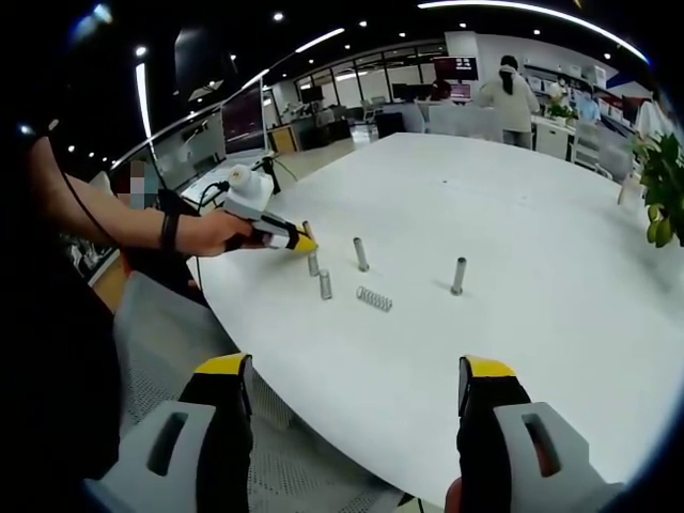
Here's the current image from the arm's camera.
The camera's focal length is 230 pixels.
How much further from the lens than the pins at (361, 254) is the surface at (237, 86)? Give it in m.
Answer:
3.86 metres
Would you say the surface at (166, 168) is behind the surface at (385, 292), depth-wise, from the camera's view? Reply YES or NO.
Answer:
YES
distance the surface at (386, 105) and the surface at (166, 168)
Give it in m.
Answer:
5.68 metres
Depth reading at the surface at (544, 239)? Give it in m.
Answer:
0.31 metres
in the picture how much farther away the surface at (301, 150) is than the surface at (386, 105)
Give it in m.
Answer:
0.62 metres
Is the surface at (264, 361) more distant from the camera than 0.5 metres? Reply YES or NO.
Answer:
NO
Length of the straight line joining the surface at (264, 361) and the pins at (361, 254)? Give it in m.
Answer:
0.20 metres
